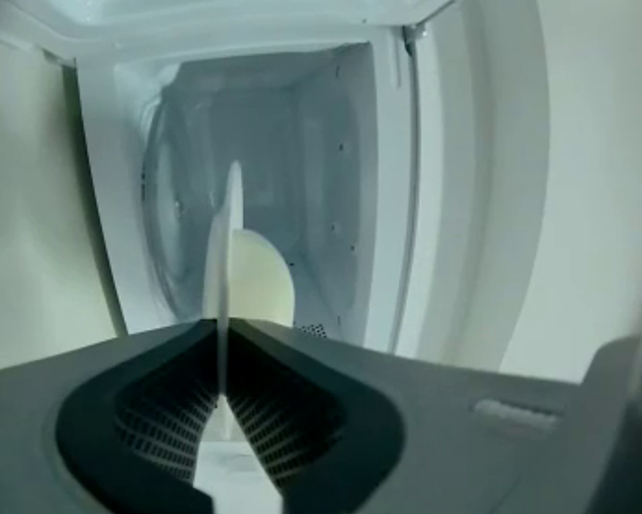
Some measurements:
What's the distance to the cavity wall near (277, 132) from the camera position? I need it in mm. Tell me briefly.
406 millimetres.
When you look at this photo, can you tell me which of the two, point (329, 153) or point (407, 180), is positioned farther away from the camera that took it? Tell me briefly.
Point (329, 153), by depth.
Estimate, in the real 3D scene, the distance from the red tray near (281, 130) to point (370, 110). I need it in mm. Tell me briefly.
I don't see the red tray anywhere in the frame.
